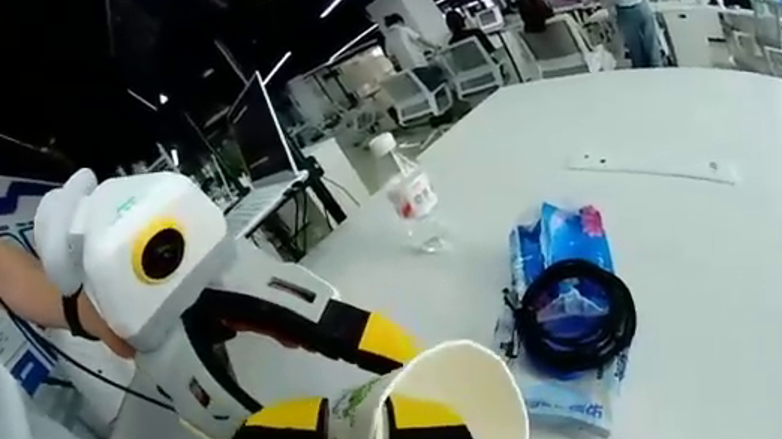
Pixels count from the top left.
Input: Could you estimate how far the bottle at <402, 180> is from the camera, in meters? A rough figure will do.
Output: 0.39
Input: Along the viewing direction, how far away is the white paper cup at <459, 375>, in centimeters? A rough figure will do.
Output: 11
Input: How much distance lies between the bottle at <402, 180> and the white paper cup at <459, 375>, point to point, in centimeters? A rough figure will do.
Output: 31
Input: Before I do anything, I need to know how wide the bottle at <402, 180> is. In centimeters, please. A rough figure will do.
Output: 5
